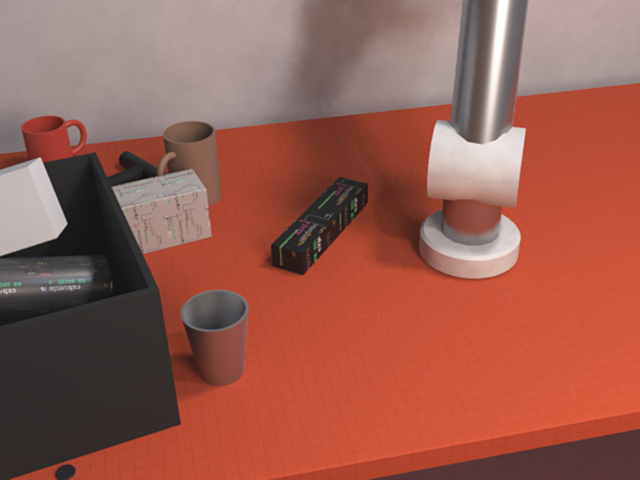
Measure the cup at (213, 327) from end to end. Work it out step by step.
Actual size ≈ 10.1 cm
Edges: (209, 384), (216, 289)
Size in the image = √((216 − 209)² + (384 − 289)²) = 95 px
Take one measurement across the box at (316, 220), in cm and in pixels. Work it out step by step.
Actual size ≈ 5.6 cm
Edges: (305, 210), (335, 239)
Size in the image = √((335 − 305)² + (239 − 210)²) = 42 px
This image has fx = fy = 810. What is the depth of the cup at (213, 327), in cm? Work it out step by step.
Distance from the camera = focal length × actual size / size in the image = 810 × 10.1 / 95 = 86.1 cm
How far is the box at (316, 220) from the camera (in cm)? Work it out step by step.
Distance from the camera = focal length × actual size / size in the image = 810 × 5.6 / 42 = 108.0 cm
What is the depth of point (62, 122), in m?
1.249
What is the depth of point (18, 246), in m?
0.834
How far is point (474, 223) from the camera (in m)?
1.001
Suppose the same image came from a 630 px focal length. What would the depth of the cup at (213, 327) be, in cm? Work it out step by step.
Distance from the camera = focal length × actual size / size in the image = 630 × 10.1 / 95 = 67.0 cm
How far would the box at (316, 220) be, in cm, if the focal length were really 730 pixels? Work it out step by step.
Distance from the camera = focal length × actual size / size in the image = 730 × 5.6 / 42 = 97.3 cm
